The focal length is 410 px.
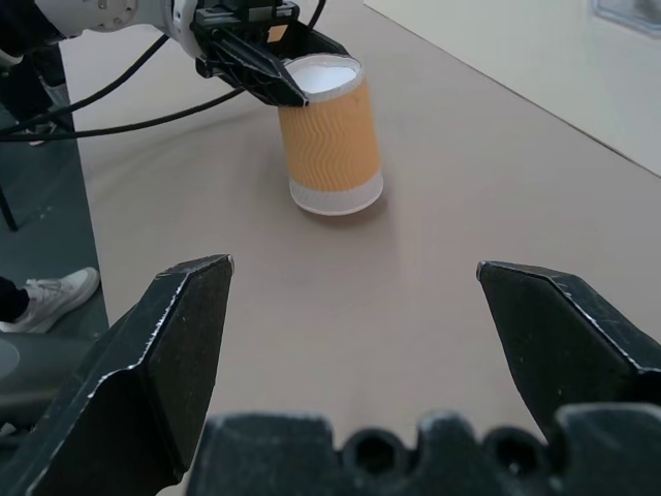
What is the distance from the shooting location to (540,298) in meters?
0.08

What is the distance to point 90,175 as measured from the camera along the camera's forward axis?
14.62 inches

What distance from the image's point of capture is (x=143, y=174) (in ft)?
1.20

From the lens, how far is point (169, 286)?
72mm

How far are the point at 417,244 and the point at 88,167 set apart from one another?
309mm

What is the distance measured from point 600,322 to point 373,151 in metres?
0.23

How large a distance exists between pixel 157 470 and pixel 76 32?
34.4cm

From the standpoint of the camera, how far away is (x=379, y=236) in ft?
0.97

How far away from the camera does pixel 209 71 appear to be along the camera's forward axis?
10.95 inches

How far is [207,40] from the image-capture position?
26.1 centimetres

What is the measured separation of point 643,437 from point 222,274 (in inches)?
3.14

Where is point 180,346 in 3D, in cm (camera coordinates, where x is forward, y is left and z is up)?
(6.7, 2.4, -1.7)

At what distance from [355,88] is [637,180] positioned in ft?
0.79

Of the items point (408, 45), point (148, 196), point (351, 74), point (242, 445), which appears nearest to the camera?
point (242, 445)

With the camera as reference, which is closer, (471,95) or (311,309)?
(311,309)

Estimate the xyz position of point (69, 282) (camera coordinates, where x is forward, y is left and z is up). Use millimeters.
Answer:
(1078, 677, -97)

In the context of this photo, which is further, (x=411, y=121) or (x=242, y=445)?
(x=411, y=121)

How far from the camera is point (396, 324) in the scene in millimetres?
247

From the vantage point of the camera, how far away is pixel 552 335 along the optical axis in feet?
0.24

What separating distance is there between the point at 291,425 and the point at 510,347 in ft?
0.19

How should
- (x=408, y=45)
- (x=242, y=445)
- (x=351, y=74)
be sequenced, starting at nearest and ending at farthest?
(x=242, y=445), (x=351, y=74), (x=408, y=45)

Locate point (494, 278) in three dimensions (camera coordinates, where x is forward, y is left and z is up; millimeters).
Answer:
(97, -41, -8)
